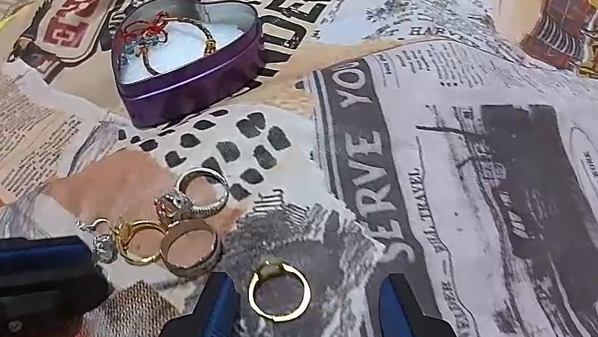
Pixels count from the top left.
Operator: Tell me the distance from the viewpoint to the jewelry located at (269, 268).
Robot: The jewelry located at (269, 268) has a depth from the camera of 12.9 centimetres.
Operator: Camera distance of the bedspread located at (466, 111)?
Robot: The bedspread is at a depth of 18.8 centimetres.
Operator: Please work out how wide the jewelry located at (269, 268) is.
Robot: In reality, the jewelry located at (269, 268) is 2.0 centimetres wide.
